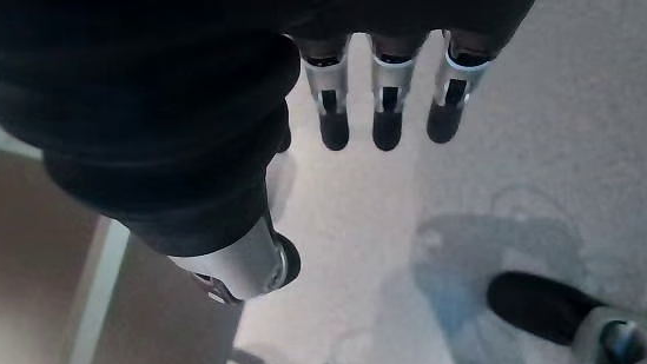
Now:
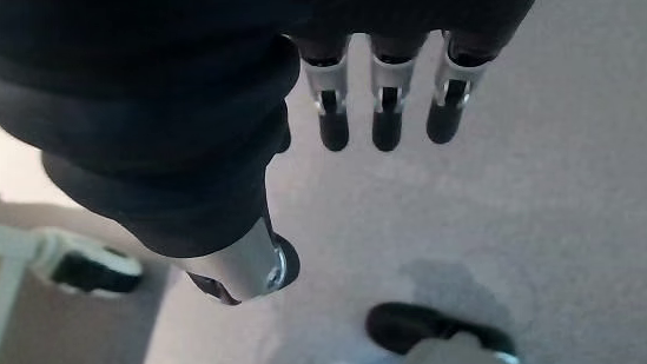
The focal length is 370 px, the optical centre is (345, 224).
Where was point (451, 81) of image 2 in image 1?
on the gripper
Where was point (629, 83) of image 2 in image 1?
out of view
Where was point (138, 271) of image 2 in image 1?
hidden
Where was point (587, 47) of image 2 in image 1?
out of view
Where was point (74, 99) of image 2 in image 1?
on the gripper
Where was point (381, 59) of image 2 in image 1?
on the gripper
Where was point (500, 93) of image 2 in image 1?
out of view
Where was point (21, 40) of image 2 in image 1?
on the gripper
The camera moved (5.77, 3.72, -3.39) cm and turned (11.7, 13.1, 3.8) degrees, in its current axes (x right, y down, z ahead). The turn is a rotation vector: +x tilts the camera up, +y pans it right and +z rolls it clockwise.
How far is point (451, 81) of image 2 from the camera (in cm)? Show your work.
Same point in image 1: it moves with the camera, so can't triangulate
Estimated depth ≈ 14.4 cm
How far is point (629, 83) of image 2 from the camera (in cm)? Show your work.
Same point in image 1: out of view, so can't triangulate
Estimated depth ≈ 50.7 cm
